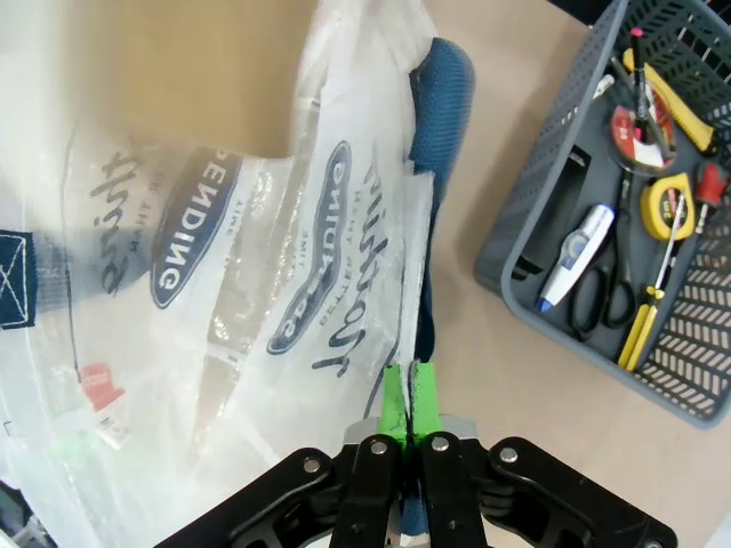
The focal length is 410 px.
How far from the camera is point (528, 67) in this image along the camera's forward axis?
1.157 feet

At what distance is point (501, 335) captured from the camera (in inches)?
14.13

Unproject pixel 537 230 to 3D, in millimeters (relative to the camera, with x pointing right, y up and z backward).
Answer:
(143, 44, -323)

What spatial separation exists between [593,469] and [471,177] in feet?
1.112

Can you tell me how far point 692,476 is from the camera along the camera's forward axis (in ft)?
1.278

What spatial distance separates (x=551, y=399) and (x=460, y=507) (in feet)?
1.110

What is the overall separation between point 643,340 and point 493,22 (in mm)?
345

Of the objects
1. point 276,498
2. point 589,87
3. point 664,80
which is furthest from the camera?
point 664,80

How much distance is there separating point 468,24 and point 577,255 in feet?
0.814

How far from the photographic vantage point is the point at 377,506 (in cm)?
8.0

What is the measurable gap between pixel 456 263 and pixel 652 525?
302 mm

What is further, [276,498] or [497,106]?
[497,106]

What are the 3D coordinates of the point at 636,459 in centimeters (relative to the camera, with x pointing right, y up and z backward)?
(31.7, -20.8, -37.7)

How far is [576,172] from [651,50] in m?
0.170

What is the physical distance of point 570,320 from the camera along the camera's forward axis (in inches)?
13.01

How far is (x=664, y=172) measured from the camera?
1.067 ft

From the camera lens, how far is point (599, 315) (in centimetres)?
32.6

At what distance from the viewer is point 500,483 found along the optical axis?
3.47 inches

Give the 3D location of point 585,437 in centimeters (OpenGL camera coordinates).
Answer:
(23.0, -16.3, -36.9)

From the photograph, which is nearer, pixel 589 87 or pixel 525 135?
pixel 589 87

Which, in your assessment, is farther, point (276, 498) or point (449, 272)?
point (449, 272)

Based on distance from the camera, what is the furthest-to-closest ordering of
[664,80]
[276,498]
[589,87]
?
[664,80] → [589,87] → [276,498]

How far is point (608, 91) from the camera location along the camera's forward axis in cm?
33.0
